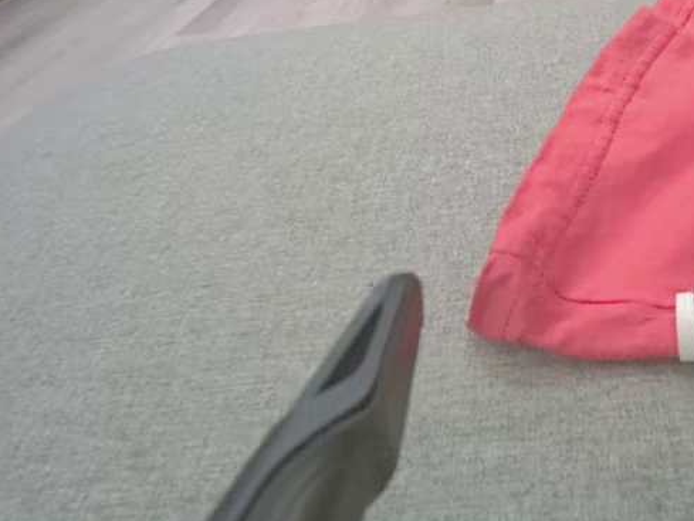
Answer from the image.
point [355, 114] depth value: 29.6 cm
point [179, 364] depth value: 20.8 cm
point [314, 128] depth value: 29.6 cm
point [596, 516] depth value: 13.5 cm
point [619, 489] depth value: 13.7 cm
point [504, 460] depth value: 15.1 cm
